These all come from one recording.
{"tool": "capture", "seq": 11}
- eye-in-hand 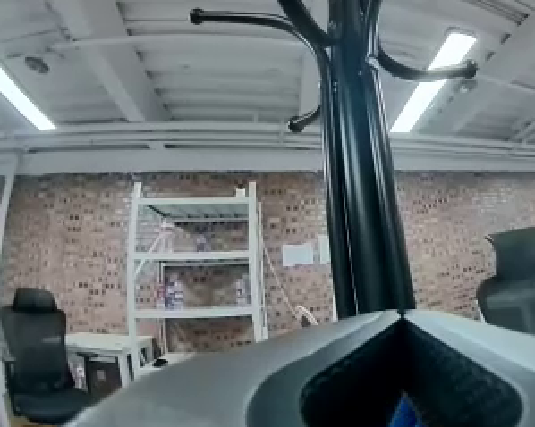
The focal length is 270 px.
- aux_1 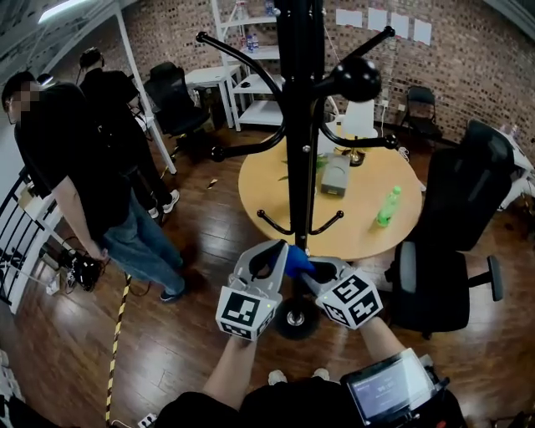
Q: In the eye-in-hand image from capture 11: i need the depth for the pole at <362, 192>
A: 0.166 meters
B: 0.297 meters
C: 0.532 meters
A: A
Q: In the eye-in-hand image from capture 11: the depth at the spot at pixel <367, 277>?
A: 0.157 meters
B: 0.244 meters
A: A
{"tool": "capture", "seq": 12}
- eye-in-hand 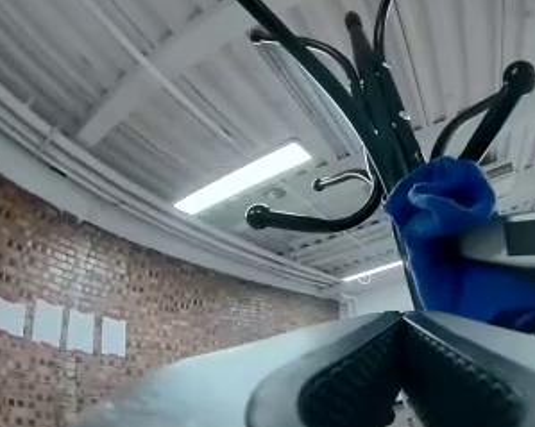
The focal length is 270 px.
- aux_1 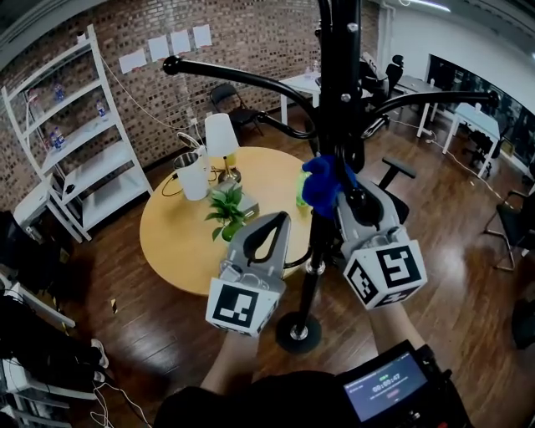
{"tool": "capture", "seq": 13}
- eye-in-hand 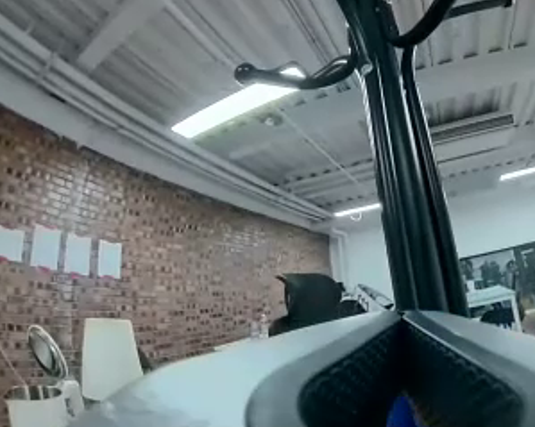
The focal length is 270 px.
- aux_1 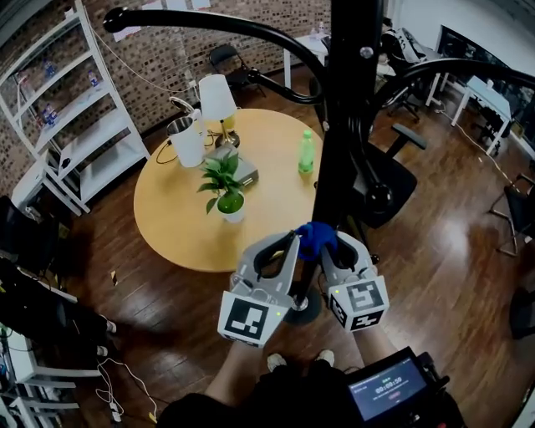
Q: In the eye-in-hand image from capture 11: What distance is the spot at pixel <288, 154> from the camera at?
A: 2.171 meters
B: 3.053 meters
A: B
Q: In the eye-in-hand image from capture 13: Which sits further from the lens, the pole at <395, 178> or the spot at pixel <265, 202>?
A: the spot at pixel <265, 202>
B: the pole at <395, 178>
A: A
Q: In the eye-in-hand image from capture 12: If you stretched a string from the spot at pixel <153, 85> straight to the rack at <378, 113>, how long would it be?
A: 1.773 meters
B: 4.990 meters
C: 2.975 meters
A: A
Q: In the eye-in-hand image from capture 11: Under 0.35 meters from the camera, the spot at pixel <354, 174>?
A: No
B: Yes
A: B
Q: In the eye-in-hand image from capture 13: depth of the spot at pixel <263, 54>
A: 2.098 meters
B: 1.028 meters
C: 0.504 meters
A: A
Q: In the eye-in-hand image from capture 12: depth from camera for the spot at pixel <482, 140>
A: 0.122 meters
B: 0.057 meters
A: A
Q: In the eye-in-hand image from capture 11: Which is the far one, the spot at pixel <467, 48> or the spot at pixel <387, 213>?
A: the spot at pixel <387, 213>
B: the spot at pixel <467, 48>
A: B
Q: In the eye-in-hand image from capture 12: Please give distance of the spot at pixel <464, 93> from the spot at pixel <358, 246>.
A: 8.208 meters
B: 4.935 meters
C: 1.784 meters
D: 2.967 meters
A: D
